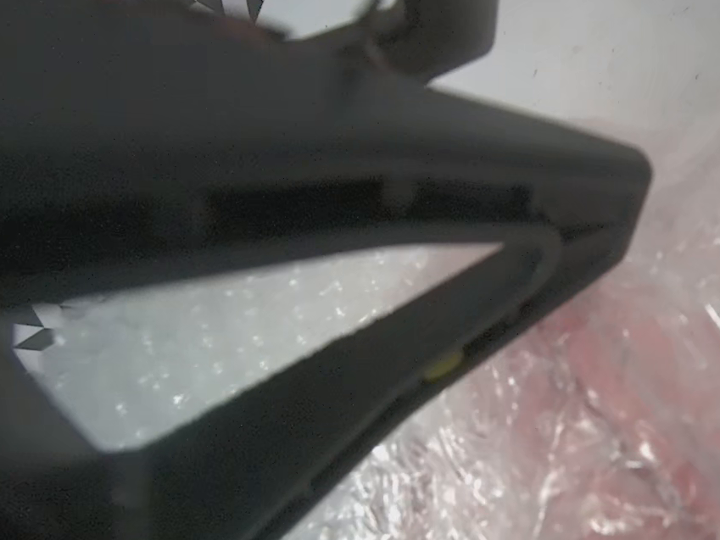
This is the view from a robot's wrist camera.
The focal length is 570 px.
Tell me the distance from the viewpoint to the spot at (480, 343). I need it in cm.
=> 7.4 cm
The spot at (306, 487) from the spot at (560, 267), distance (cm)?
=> 4.0 cm
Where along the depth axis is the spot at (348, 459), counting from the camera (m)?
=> 0.071 m
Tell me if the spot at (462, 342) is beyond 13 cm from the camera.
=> no
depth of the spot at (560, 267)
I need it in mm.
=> 72 mm
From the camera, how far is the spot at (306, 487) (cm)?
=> 6.7 cm
